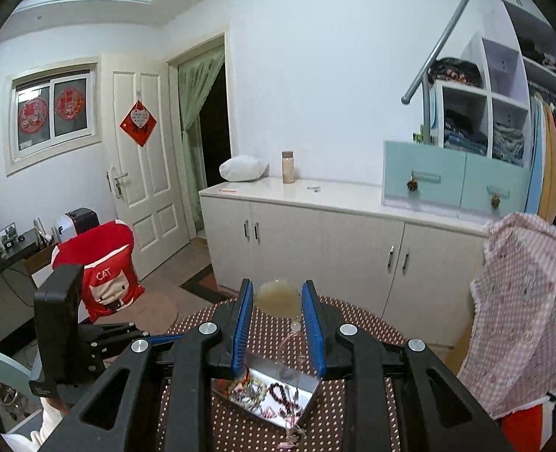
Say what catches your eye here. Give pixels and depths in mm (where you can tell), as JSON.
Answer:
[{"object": "box", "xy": [306, 399]}, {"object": "round cream pendant", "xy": [277, 301], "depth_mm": 119}]

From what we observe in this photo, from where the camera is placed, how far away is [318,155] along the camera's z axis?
4.527 ft

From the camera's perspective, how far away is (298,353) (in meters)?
0.386

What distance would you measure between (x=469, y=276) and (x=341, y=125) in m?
1.066

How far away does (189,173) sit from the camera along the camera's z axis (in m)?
2.252

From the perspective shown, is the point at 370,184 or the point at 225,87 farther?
the point at 225,87

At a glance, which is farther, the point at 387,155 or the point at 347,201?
the point at 347,201

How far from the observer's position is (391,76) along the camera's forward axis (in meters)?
0.953

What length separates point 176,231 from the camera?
7.184 ft

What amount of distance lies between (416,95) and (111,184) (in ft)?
6.915

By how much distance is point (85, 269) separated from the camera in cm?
72.9

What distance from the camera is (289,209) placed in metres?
1.066

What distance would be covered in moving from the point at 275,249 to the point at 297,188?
0.363m

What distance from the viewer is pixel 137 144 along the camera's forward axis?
61.62 inches

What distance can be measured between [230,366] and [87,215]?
159.9 cm

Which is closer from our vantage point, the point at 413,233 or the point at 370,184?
the point at 413,233

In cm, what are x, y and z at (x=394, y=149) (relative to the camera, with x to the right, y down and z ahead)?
(47.8, -31.8, 81.2)

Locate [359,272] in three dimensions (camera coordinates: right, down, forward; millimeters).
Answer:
(379, 213, 995)
